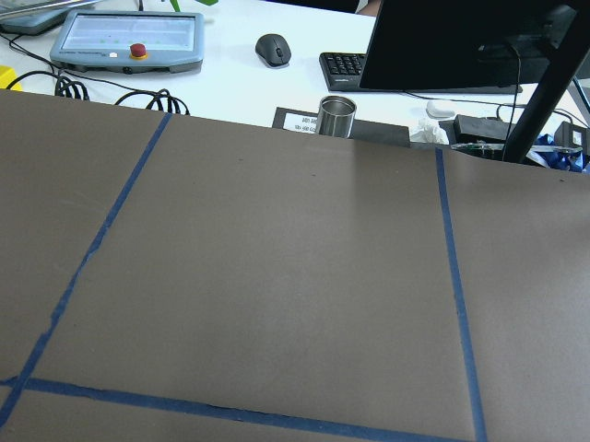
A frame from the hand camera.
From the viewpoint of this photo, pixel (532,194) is 22.9 inches away.
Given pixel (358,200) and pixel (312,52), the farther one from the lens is pixel (312,52).
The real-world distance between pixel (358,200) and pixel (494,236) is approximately 6.8 inches.
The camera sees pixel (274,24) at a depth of 41.8 inches.
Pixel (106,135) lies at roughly 22.8 inches from the camera.
